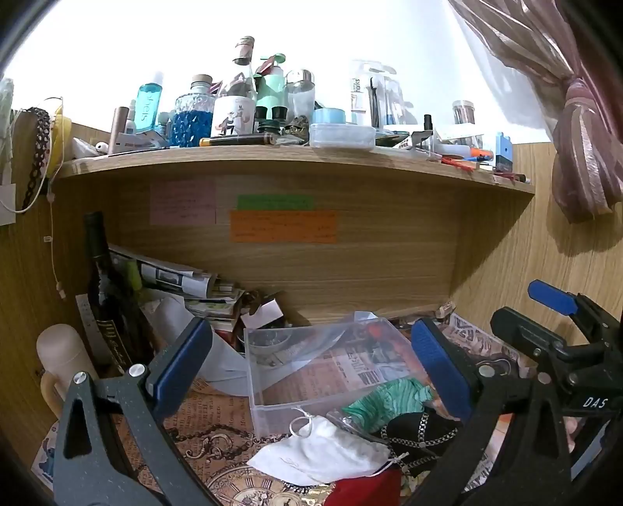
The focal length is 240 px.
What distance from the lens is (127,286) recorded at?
0.24 m

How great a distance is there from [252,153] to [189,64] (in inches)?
15.90

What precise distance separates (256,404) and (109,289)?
0.23m

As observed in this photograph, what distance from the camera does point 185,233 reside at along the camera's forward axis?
1.388 feet

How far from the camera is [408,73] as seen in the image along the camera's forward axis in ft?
1.36

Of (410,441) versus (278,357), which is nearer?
(410,441)

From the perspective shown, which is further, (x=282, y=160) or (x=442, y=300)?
(x=442, y=300)

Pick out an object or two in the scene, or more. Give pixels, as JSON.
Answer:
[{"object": "pale mug", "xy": [62, 362]}, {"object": "dark wine bottle", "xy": [104, 288]}, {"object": "chain", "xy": [421, 432]}, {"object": "empty clear plastic box", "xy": [311, 369]}, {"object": "red cloth", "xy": [366, 490]}, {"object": "curtain", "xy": [584, 155]}]

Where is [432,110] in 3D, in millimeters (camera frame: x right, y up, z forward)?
(291, 338, 445)

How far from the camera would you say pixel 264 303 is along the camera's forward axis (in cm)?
41.2

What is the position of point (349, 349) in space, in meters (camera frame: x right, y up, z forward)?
(0.075, -0.192, 0.437)

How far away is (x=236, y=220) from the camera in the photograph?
435mm

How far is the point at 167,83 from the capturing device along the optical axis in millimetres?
353

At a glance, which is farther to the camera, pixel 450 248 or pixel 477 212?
pixel 450 248

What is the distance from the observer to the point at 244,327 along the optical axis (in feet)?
1.35

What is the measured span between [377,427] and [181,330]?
30.0 centimetres

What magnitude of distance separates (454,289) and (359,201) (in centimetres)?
33.9

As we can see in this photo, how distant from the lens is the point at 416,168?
0.24 meters
